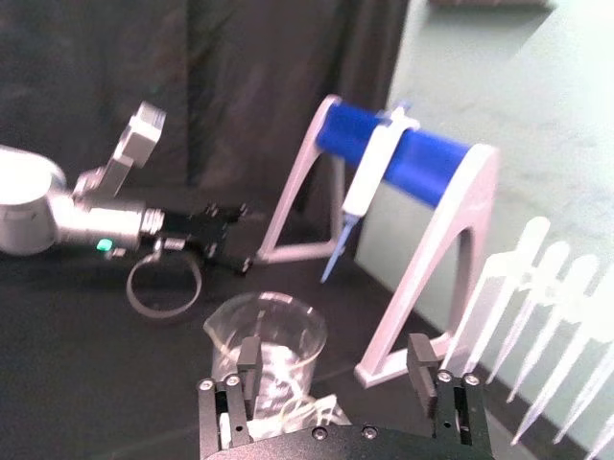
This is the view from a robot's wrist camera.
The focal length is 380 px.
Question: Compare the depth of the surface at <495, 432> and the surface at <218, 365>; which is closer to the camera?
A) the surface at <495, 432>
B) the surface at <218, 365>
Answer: B

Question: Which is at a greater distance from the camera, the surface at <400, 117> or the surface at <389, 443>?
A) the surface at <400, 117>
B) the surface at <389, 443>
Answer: A

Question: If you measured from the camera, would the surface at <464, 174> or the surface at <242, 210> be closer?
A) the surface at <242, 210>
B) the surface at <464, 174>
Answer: B

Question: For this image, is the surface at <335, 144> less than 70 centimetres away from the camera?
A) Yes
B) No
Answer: A

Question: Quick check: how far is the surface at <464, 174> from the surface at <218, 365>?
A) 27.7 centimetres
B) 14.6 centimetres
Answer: A

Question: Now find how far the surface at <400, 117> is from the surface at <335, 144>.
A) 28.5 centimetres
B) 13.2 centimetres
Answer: B

